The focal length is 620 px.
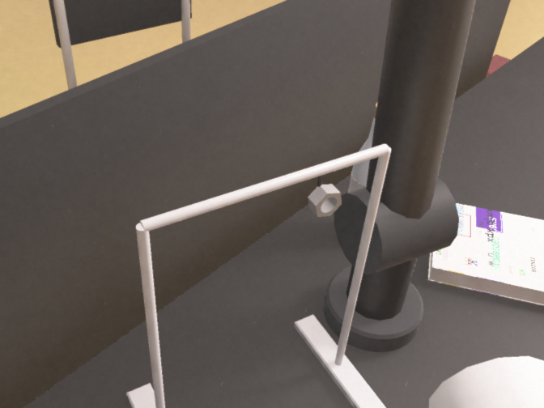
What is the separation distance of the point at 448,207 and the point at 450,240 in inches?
1.76

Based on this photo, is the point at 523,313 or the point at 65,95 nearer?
the point at 65,95

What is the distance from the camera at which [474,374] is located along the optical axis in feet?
1.262

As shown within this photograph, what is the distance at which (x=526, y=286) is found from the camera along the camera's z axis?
0.880 m

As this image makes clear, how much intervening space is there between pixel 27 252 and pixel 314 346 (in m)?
0.401

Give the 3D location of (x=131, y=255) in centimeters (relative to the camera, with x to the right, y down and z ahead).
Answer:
(-22.8, 8.3, 99.4)

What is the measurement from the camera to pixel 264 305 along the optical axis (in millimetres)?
857

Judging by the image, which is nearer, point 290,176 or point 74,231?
point 290,176

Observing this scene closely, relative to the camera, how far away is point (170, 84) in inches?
34.44

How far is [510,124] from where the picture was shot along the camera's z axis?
125.3 centimetres

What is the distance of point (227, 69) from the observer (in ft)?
3.135

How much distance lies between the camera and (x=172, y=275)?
1.112 m

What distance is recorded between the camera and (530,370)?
0.381 m

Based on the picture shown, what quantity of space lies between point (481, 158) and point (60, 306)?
30.67 inches

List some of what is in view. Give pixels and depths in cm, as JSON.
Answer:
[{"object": "book", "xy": [521, 261], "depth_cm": 91.8}, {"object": "nut", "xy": [325, 200], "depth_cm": 54.5}]

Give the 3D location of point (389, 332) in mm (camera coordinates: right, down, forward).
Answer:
(149, 162, 793)

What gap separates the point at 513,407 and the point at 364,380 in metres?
0.414
